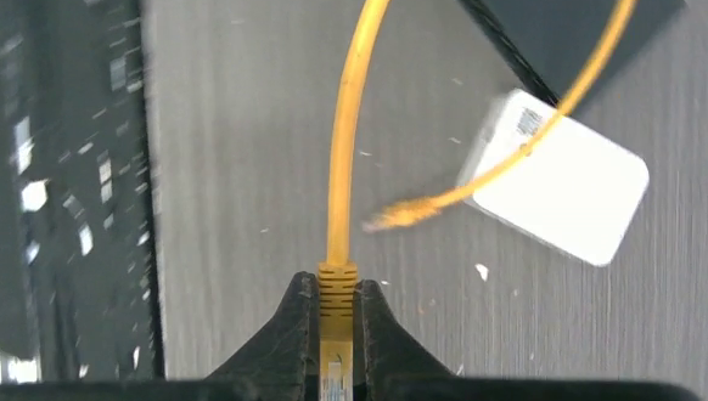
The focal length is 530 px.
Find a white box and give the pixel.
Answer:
[572, 185]

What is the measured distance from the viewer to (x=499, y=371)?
0.335 metres

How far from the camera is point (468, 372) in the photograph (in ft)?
1.084

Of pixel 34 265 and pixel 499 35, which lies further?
pixel 499 35

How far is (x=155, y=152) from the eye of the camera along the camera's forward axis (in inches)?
11.22

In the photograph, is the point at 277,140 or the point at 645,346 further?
the point at 645,346

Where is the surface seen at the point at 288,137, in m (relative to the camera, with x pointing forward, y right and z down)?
(0.298, -0.037, -0.035)

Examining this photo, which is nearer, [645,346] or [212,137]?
[212,137]

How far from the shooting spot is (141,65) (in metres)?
0.281

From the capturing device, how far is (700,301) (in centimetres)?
36.1

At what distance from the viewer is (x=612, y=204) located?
0.317 m

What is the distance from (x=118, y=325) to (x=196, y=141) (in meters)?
0.110

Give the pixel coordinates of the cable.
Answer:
(347, 106)

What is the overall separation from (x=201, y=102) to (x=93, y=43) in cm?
6.1

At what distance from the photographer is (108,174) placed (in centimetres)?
28.0

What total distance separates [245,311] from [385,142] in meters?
0.127

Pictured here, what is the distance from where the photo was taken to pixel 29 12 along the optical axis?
267 mm

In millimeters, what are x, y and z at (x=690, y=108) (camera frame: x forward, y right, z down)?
(348, 222, -61)
